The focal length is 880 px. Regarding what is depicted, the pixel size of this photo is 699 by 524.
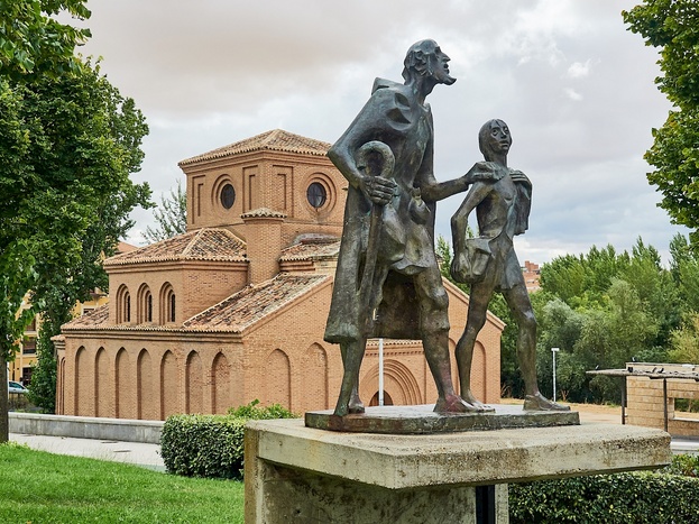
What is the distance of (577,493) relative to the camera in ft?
35.6

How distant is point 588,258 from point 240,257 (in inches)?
1347

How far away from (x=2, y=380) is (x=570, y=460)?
55.7ft

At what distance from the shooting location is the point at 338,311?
5.77 metres

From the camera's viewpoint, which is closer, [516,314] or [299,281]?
[516,314]

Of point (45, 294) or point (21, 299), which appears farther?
point (45, 294)

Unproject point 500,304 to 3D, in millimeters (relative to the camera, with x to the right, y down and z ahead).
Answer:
(8128, 2287, 47215)

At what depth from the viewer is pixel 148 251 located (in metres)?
33.3

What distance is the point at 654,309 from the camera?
50.6m

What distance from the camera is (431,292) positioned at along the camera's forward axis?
589 centimetres

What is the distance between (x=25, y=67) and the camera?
8.73m

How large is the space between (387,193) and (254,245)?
26.3m

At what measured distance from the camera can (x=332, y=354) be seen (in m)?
29.4

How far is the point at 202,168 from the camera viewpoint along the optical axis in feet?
122

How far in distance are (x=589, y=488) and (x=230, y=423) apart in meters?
7.25

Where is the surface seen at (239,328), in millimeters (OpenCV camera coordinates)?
(-3398, 2046, 27264)

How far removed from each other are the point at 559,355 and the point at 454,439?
150ft

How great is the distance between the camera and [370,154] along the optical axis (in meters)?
5.85

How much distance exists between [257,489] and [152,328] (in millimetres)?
25762

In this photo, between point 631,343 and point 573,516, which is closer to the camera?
point 573,516

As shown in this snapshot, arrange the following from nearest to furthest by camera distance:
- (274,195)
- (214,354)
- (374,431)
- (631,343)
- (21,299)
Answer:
(374,431) < (21,299) < (214,354) < (274,195) < (631,343)

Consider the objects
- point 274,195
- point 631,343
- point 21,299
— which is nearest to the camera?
point 21,299

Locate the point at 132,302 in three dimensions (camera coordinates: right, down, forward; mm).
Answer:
(-8048, 1501, 32818)
